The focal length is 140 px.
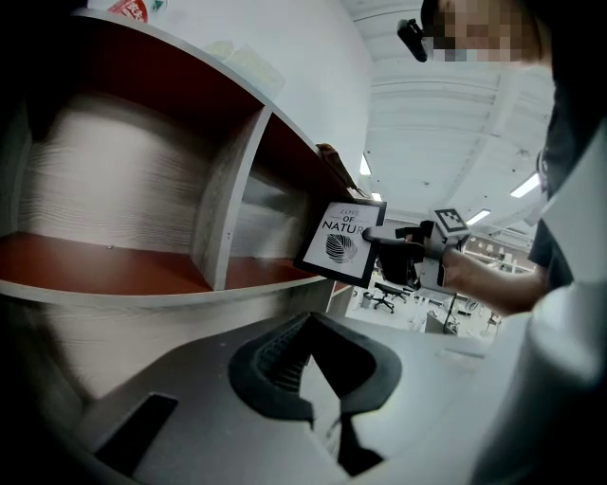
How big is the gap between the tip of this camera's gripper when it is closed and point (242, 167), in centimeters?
14.4

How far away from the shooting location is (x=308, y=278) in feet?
0.89

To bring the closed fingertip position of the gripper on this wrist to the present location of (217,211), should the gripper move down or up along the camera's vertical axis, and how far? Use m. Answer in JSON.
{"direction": "up", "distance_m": 0.086}

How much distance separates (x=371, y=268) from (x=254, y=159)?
30.7 cm

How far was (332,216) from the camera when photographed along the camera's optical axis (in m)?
0.33

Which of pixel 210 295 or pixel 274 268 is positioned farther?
pixel 274 268

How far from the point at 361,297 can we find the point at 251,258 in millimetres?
3184

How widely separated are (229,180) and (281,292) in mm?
362

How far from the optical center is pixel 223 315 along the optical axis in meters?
0.28

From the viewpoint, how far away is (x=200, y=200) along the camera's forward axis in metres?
0.19

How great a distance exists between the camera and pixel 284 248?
0.39 metres

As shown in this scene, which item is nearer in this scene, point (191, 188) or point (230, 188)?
point (230, 188)

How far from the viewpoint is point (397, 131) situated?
57.64 inches

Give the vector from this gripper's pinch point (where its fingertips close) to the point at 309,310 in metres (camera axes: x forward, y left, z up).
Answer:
(0.306, -0.006, -0.158)

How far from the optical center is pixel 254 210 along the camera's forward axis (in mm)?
292

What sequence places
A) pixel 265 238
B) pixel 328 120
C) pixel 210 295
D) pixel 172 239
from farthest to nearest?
1. pixel 328 120
2. pixel 265 238
3. pixel 172 239
4. pixel 210 295

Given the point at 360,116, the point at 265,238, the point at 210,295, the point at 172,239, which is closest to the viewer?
the point at 210,295

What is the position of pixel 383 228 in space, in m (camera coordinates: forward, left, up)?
(0.243, -0.143, 0.024)

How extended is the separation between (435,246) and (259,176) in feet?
1.13

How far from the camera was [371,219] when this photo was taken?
0.28m

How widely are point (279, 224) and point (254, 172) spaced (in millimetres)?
139

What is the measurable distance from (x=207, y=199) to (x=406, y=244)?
0.31 metres

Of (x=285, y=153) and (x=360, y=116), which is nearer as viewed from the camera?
(x=285, y=153)

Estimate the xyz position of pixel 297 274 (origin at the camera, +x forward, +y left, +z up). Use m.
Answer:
(0.275, 0.015, -0.064)

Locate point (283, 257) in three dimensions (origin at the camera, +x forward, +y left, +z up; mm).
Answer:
(394, 62, -43)

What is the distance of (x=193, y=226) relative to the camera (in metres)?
0.20

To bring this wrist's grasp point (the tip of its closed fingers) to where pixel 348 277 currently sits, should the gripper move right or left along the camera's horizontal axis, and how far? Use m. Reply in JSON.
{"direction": "right", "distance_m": 0.070}
